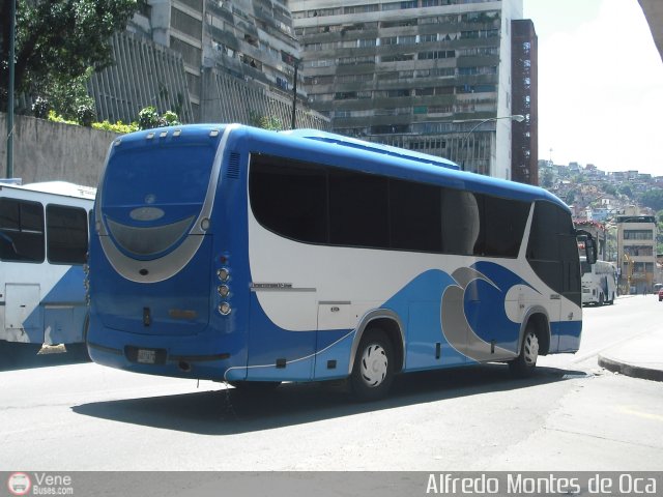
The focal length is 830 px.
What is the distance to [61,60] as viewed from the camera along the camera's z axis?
28250 mm

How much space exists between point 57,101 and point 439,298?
3153 centimetres

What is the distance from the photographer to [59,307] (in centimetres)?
1498

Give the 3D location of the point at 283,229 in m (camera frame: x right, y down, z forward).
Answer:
(-0.54, -0.21, 9.23)

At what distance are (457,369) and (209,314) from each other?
8107 millimetres

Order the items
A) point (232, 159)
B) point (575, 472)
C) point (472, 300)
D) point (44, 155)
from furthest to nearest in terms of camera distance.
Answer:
point (44, 155) → point (472, 300) → point (232, 159) → point (575, 472)

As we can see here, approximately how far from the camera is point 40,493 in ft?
19.4

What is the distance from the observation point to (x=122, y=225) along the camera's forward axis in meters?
9.34

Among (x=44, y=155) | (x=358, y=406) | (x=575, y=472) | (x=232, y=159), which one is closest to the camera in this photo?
(x=575, y=472)

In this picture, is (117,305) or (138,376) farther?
(138,376)

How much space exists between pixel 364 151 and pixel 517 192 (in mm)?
4227

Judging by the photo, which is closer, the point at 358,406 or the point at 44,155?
the point at 358,406

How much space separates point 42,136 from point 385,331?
20.2 m

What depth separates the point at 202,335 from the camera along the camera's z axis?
28.1 feet

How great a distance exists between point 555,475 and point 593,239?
9859 mm

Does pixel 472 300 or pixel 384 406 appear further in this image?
pixel 472 300

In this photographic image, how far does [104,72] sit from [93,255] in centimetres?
5715

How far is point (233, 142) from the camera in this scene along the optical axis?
8.75 m

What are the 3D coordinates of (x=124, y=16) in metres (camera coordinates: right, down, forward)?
(-7.02, -7.90, 28.05)

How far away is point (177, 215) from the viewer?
8.84 m

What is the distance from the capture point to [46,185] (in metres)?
15.6

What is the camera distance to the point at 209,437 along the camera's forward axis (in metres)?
8.01

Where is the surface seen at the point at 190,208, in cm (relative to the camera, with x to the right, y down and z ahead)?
(-150, -42, 877)
